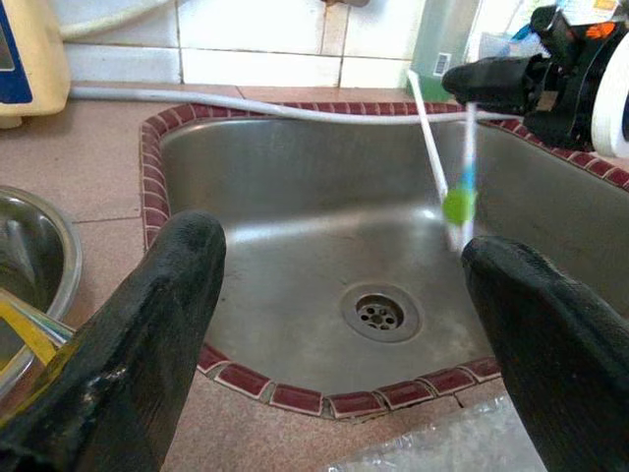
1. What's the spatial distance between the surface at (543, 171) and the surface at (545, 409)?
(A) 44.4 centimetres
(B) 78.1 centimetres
A
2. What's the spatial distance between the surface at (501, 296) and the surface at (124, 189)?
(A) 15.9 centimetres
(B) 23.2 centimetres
B
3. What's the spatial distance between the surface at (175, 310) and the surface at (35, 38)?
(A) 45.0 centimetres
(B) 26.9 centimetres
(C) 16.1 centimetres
B
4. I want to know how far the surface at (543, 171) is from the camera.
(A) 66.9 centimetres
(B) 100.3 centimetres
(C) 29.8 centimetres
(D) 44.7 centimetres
D
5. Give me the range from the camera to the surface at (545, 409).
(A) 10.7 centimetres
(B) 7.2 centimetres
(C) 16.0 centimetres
B
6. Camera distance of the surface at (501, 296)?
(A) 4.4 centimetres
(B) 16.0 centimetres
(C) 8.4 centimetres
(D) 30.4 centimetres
C
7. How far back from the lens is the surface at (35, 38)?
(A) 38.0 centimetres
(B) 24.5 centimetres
B
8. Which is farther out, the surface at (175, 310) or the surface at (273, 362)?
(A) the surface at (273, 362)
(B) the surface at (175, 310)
A
